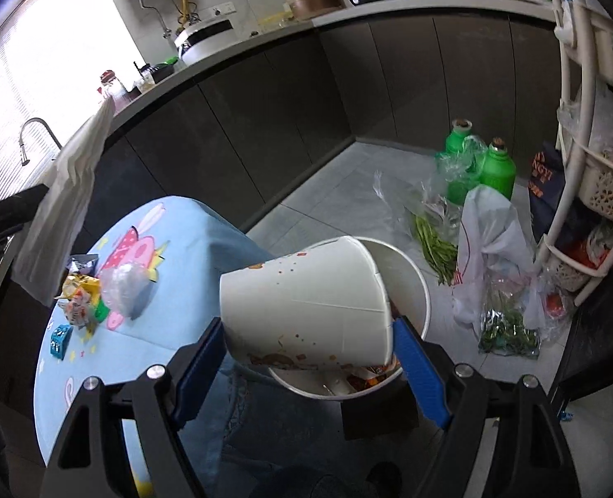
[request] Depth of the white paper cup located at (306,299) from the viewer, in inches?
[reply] I'd say 4.6 inches.
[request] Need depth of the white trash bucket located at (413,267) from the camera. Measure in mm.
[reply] Maybe 258 millimetres.
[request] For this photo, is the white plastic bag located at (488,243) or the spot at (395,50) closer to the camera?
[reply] The white plastic bag located at (488,243), it seems.
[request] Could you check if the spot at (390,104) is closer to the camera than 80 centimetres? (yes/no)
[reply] No.
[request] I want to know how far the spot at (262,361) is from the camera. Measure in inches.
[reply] That's 4.6 inches.
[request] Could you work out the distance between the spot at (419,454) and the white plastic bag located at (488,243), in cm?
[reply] I get 60.2 centimetres.
